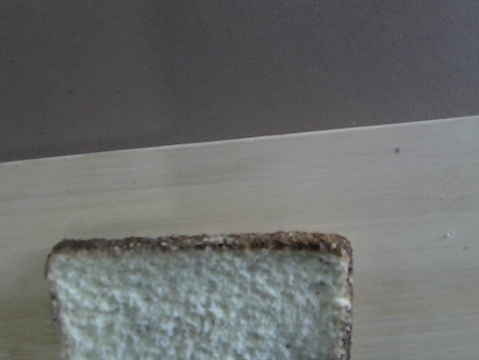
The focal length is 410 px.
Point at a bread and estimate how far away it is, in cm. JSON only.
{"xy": [231, 316], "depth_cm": 12.8}
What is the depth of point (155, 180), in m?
0.16
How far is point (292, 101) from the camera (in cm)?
17.1
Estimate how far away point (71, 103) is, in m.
0.17
